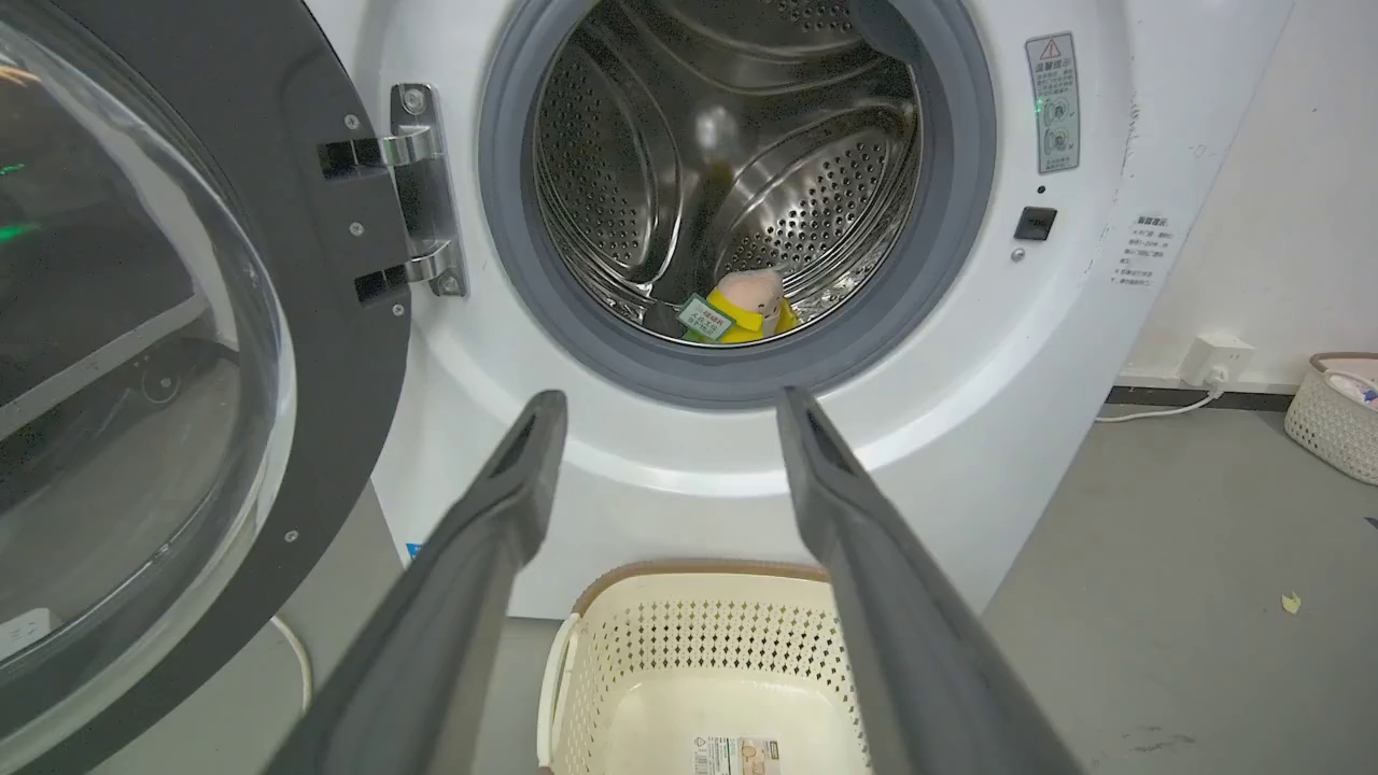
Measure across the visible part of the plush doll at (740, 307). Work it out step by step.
True span ≈ 10.3 cm
Edges: (685, 324), (782, 295)
Span in the image = √((782 − 685)² + (324 − 295)²) = 101 px
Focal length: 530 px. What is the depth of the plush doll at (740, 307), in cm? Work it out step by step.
Depth = focal length × true span ÷ span in the image = 530 × 10.3 ÷ 101 = 54.0 cm
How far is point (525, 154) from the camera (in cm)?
35.2
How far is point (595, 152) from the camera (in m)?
0.43
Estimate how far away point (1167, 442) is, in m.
0.92
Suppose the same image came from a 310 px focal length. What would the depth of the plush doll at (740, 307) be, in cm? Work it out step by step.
Depth = focal length × true span ÷ span in the image = 310 × 10.3 ÷ 101 = 31.6 cm
